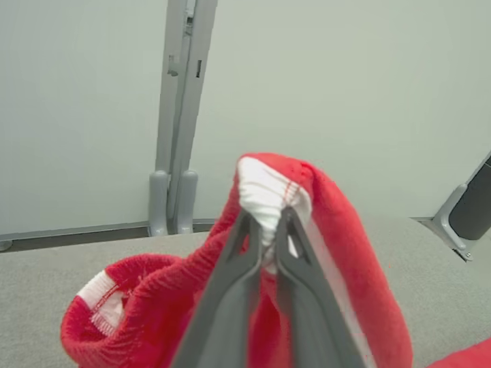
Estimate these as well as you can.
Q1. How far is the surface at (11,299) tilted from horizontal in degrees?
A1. 0 degrees

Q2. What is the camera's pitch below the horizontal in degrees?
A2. 31 degrees

